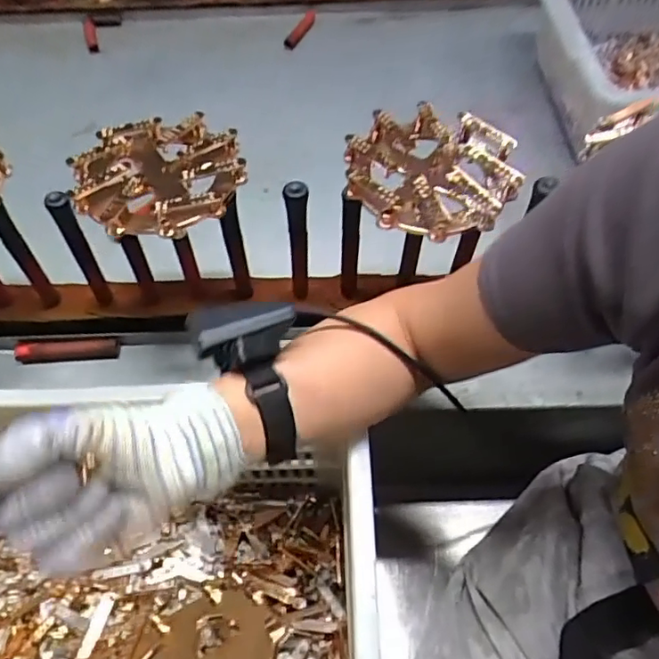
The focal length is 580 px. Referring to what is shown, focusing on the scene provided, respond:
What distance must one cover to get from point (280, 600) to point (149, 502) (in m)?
0.30

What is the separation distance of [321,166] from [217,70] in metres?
0.24

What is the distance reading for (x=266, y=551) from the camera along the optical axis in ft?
1.96

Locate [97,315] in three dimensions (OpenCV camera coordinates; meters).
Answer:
(-0.237, -0.014, 0.590)

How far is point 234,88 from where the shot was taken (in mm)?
963

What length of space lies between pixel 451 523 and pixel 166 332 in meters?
0.39

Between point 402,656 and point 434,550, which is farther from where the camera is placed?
point 434,550

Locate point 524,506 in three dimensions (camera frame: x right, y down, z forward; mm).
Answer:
(182, 165, 538)

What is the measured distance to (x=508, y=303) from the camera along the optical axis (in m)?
0.34

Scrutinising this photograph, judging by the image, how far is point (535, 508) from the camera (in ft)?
1.73

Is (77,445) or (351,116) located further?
(351,116)

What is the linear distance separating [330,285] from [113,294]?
225 mm

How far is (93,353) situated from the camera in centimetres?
58.0

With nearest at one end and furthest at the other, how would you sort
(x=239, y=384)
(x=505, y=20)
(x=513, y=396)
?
1. (x=239, y=384)
2. (x=513, y=396)
3. (x=505, y=20)

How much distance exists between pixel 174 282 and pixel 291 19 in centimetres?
50.6

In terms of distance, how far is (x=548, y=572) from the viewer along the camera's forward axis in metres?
0.47

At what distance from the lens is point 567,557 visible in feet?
1.55

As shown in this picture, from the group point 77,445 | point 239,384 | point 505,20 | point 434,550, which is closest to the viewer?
point 77,445

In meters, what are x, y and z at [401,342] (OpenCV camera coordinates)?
(0.053, 0.010, 0.429)

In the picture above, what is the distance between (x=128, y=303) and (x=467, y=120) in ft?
1.22

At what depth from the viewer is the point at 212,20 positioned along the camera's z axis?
85.9cm

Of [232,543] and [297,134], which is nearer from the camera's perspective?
[232,543]

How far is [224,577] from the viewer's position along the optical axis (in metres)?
0.56
